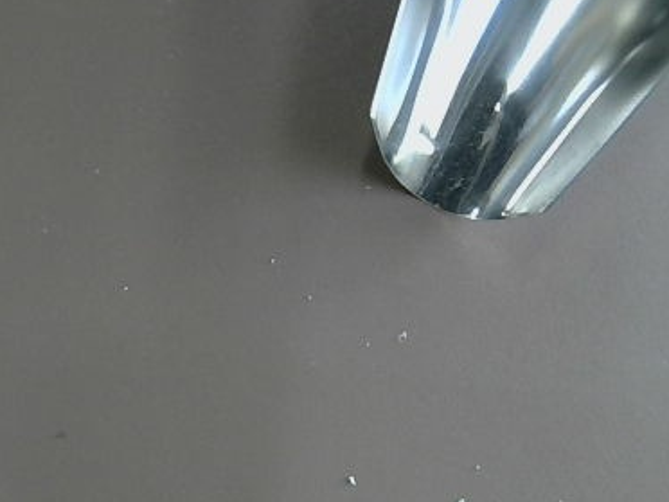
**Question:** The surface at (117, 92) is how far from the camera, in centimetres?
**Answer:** 31 cm

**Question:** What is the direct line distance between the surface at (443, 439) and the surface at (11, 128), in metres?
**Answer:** 0.19 m

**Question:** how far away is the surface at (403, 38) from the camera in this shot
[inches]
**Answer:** 11 in

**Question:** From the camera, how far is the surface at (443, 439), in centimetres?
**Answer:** 30 cm

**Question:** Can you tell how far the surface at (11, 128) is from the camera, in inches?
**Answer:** 12 in

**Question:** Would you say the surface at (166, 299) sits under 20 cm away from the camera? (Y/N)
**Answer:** N

